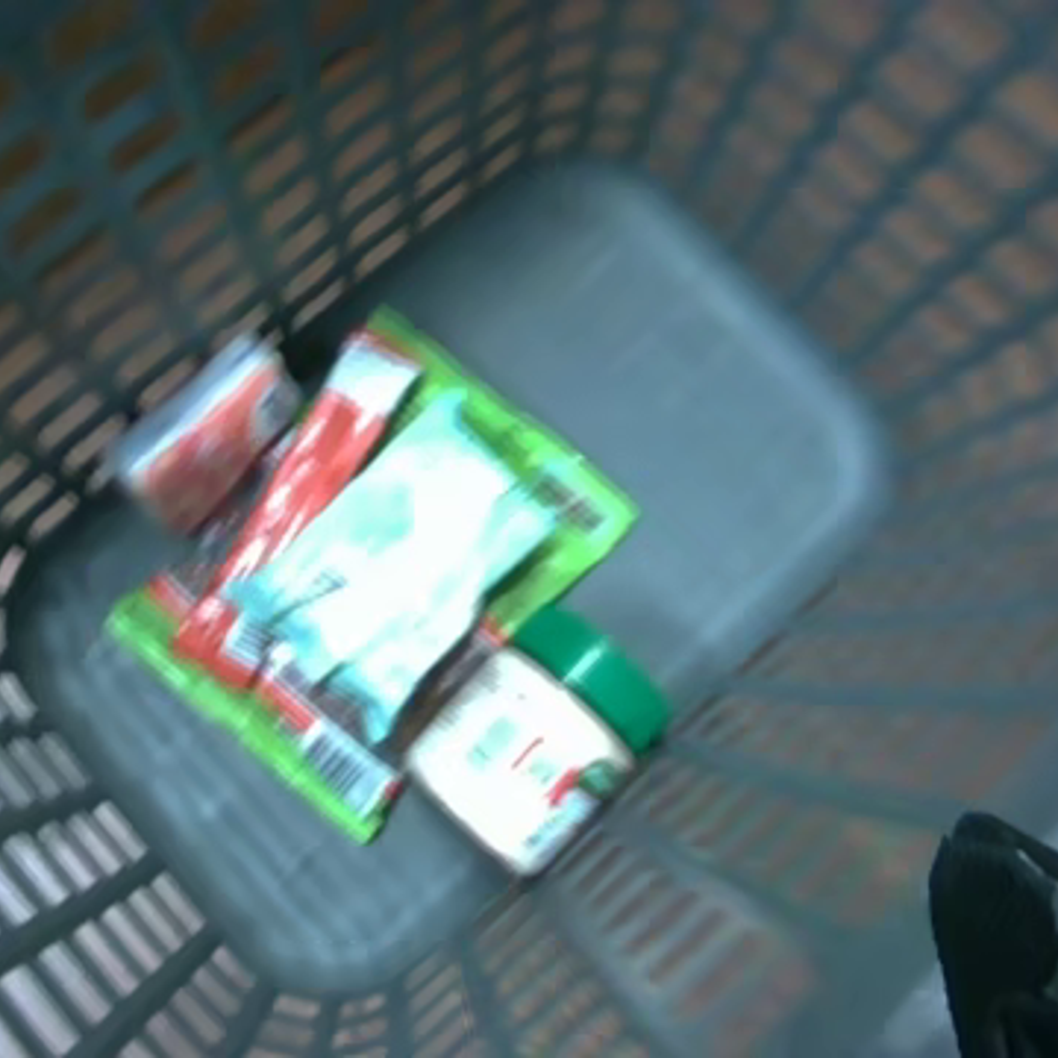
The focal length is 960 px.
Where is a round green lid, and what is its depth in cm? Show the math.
Location: (568, 648)
Edge pixels: (533, 617), (663, 732)
Size in pixels = sqrt((663 - 533)^2 + (732 - 617)^2) = 174 px
Physical size ≈ 6.4 cm
Distance from the camera = focal length * physical size / size in pixels = 960 * 6.4 / 174 = 35.3 cm
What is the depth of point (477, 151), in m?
0.406
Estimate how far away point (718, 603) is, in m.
0.409
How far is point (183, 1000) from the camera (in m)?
0.311
